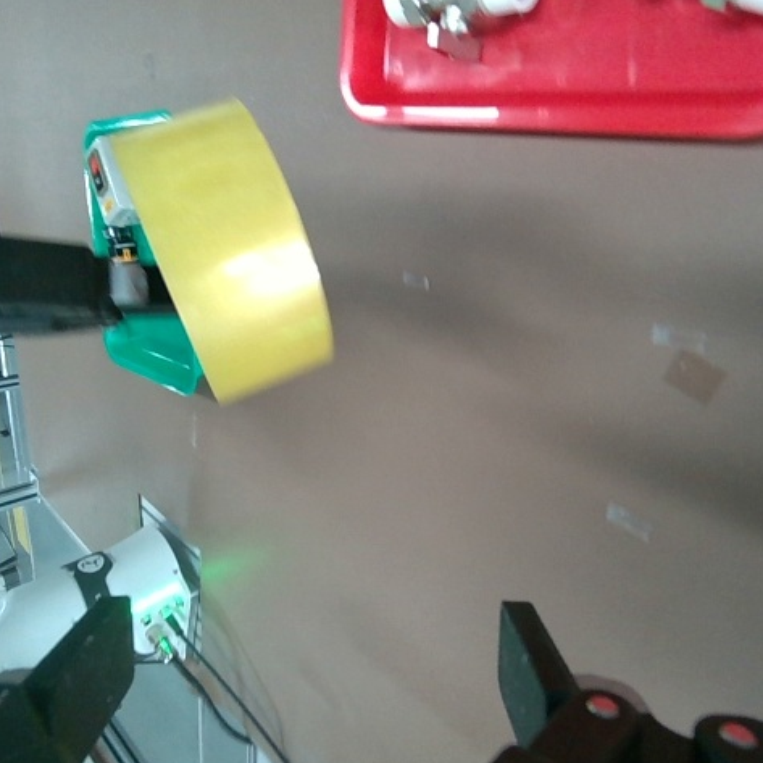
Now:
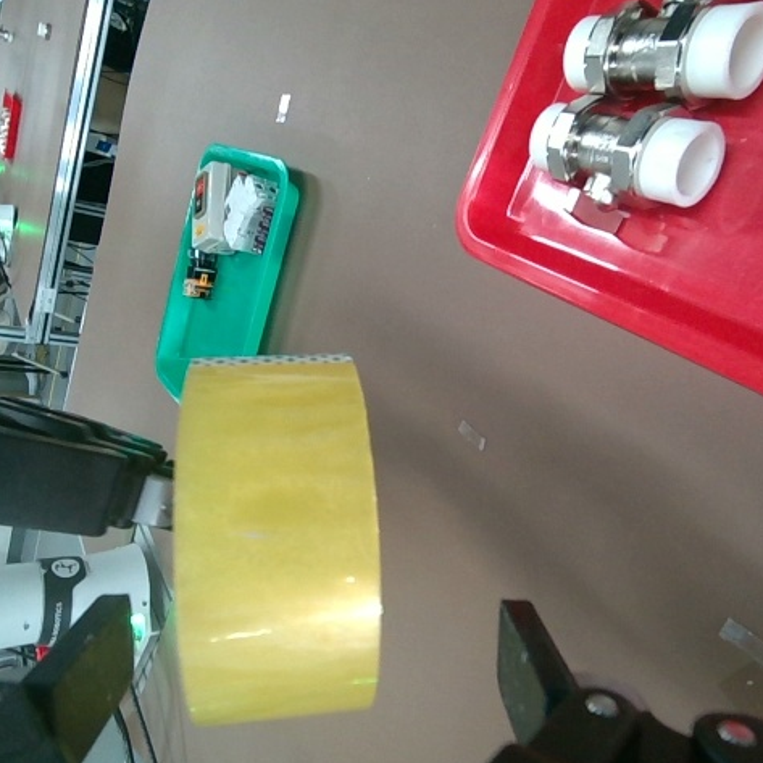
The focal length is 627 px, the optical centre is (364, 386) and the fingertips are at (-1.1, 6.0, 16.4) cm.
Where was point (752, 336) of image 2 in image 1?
[606, 95]
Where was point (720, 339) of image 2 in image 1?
[582, 107]
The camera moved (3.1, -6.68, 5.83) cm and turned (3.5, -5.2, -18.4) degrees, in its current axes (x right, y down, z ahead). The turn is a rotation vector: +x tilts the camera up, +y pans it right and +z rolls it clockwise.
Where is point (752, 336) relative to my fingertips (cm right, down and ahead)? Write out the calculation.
Match in image 1: (606, 95)
Lens distortion: small
Without the rotation = (606, 95) rotated by (-3.5, 5.2, 18.4) degrees = (744, 229)
Disparity in y = 229 − 336 = -107 px
Pixels from centre = 229 − 386 = -157 px
Depth = (focal length × move down − pixels from centre × move ahead) / disparity = (627 × (-6.68) − (-157) × 5.83) / (-107) = (-4188.36 − (-915.31)) / (-107) = -3273.05 / (-107) = 30.6 cm
Right of the camera ≈ 19.2 cm
Down from the camera ≈ -2.5 cm
From the fingertips = (right, down, depth) − fingertips = (19.2, -2.5, 30.6) − (-1.1, 6.0, 16.4) = (20.3, -8.5, 14.2) cm
Between the fingers? no
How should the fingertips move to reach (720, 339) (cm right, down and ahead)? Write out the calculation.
Match in image 1: (582, 107)
Lens distortion: small
Without the rotation = (582, 107) rotated by (-3.5, 5.2, 18.4) degrees = (715, 233)
Disparity in y = 233 − 339 = -106 px
Pixels from centre = 233 − 386 = -153 px
Depth = (focal length × move down − pixels from centre × move ahead) / disparity = (627 × (-6.68) − (-153) × 5.83) / (-106) = (-4188.36 − (-891.99)) / (-106) = -3296.37 / (-106) = 31.1 cm
Right of the camera ≈ 17.9 cm
Down from the camera ≈ -2.4 cm
From the fingertips = (right, down, depth) − fingertips = (17.9, -2.4, 31.1) − (-1.1, 6.0, 16.4) = (19.0, -8.4, 14.7) cm
Between the fingers? no
